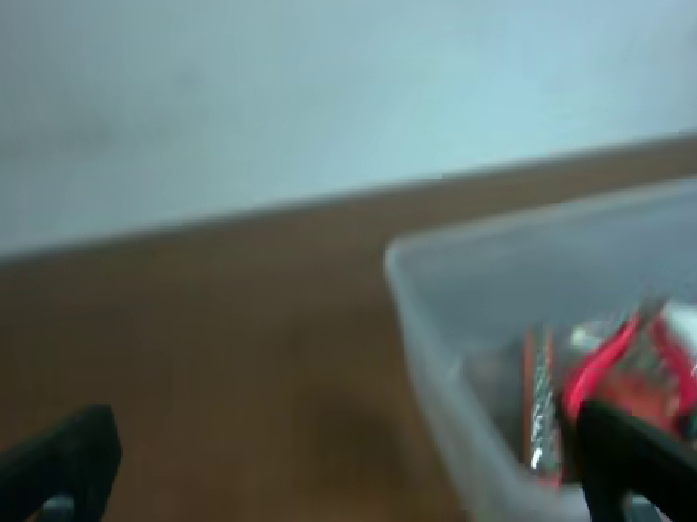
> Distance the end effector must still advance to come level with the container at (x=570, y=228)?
Roughly 0.223 m.
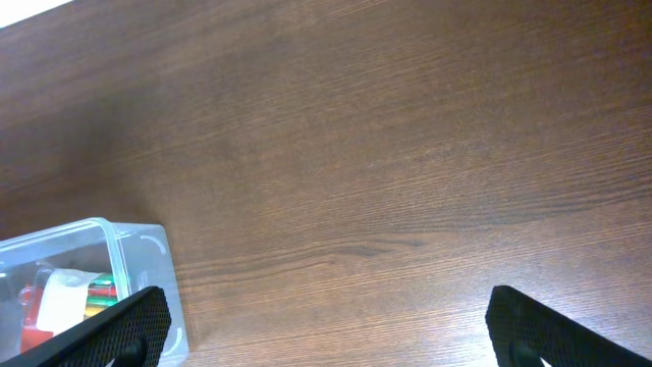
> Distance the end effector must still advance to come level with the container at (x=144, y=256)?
Roughly 0.209 m.
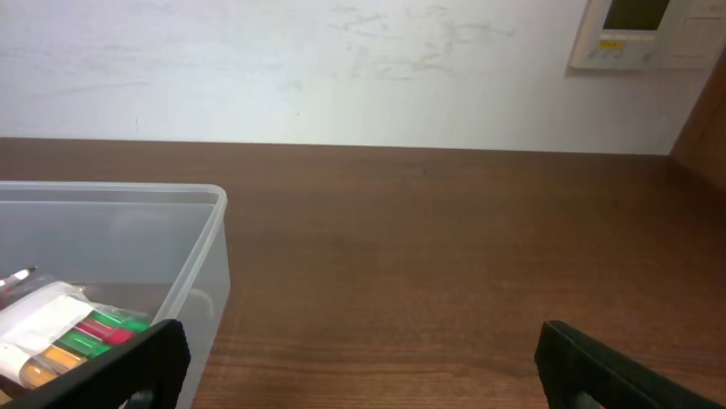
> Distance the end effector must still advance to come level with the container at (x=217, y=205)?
Roughly 0.175 m.
